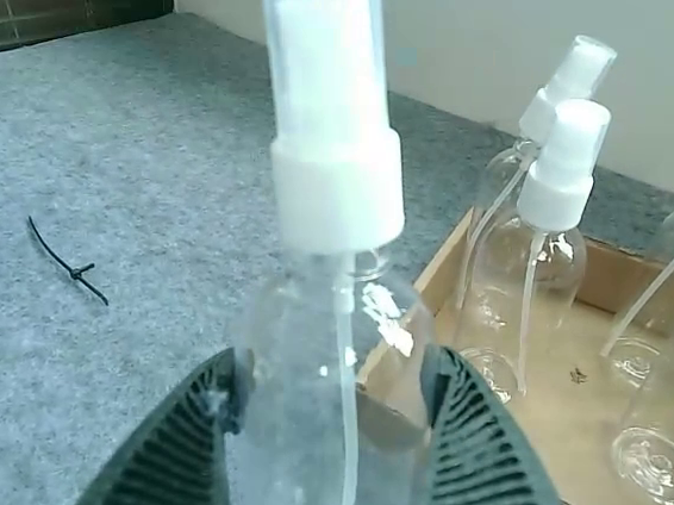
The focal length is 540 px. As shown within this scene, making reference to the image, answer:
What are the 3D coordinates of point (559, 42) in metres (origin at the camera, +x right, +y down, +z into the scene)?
(0.173, -0.163, 0.416)

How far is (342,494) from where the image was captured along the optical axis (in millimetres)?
119

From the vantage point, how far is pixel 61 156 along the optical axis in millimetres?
413

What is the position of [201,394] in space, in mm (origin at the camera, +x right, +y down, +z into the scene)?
(-26, 28, 105)

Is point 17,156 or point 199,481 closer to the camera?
point 199,481

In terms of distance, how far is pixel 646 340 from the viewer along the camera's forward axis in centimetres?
28.1

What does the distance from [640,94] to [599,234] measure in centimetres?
12.1

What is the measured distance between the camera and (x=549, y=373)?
26.4 centimetres

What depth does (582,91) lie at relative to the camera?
212 millimetres

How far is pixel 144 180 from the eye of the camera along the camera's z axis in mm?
391

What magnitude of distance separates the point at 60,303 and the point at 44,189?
121 millimetres

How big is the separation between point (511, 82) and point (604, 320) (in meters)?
0.244

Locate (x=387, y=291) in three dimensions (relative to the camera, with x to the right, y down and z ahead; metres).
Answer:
(0.010, 0.008, 0.107)

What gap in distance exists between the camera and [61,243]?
33.3 cm

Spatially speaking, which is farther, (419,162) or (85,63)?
(85,63)

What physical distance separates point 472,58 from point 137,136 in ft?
0.952

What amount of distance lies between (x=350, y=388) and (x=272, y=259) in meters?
0.224

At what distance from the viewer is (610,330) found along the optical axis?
11.30 inches

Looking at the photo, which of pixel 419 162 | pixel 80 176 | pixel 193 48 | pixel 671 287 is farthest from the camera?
pixel 193 48

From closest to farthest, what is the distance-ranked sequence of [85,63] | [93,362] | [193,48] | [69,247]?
[93,362]
[69,247]
[85,63]
[193,48]

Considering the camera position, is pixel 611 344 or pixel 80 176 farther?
pixel 80 176

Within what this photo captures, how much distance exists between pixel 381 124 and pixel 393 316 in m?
0.039

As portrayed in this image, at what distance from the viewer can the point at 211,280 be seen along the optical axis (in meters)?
0.311
